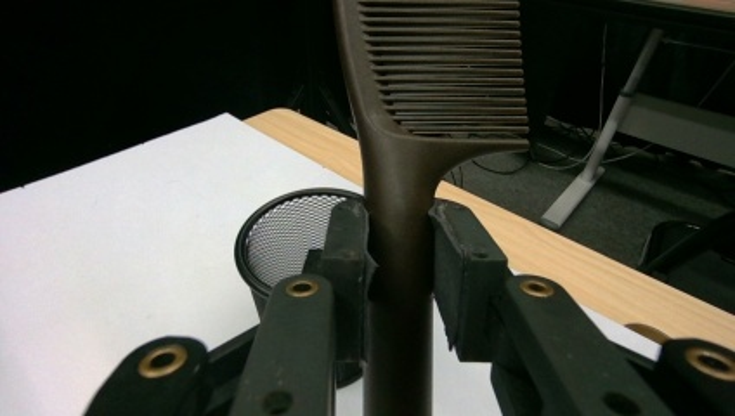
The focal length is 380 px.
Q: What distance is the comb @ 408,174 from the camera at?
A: 9.6cm
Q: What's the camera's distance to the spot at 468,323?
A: 7.7cm
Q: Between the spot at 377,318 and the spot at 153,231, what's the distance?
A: 32.4cm
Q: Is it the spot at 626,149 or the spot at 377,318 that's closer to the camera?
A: The spot at 377,318
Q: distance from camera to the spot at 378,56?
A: 10.2cm
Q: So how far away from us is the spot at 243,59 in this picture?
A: 109.1cm
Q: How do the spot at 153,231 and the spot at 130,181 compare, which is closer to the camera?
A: The spot at 153,231
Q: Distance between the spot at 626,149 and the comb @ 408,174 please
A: 188.8cm
